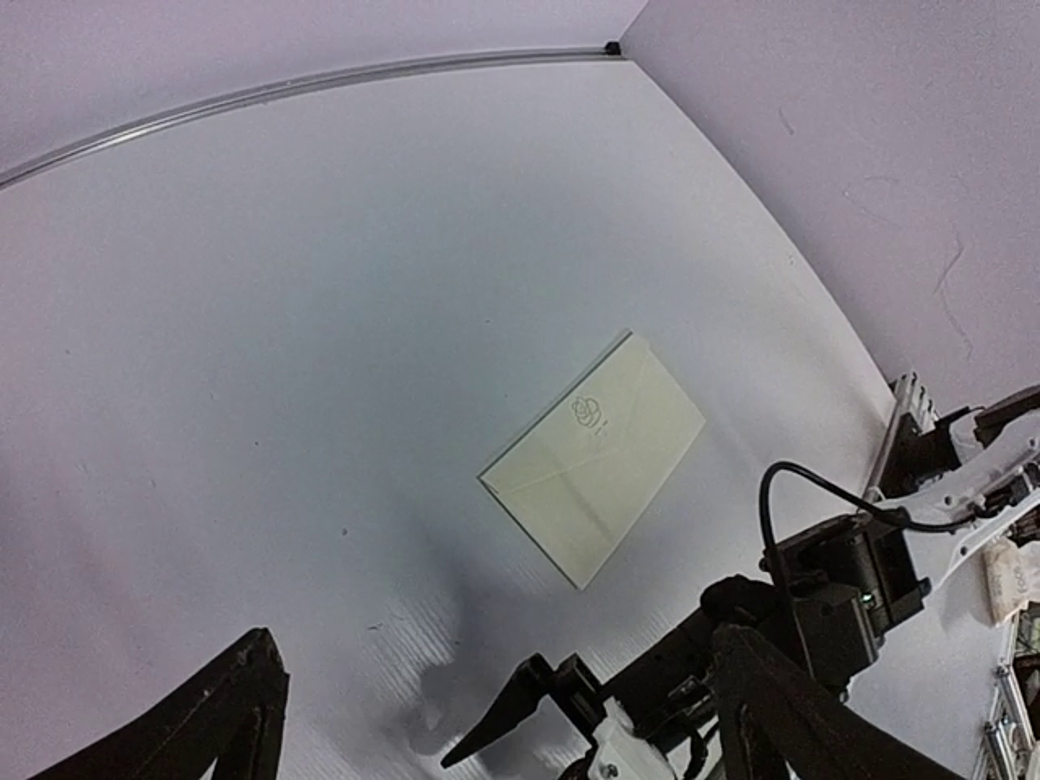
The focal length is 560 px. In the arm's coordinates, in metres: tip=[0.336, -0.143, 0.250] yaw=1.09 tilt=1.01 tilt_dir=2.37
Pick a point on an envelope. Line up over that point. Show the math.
Envelope: pixel (579, 478)
Spot straight below the gripper: (329, 655)
Error right in the image ~ 0.174 m
Error up in the image ~ 0.140 m
Image right, in the arm's axes = (cos(yaw), sin(yaw)) = (cos(1.09), sin(1.09)) = (0.462, 0.887)
Image up, in the arm's axes = (-sin(yaw), cos(yaw)) = (-0.887, 0.462)
Move = error right * image right + error up * image up = 0.174 * (0.462, 0.887) + 0.140 * (-0.887, 0.462) = (-0.044, 0.219) m
Goal = tip + move = (0.336, -0.143) + (-0.044, 0.219) = (0.292, 0.076) m
Distance to move = sqrt((-0.044)**2 + 0.219**2) = 0.223 m
Already lined up (within 0.02 m)? 0.223 >= 0.02, so no
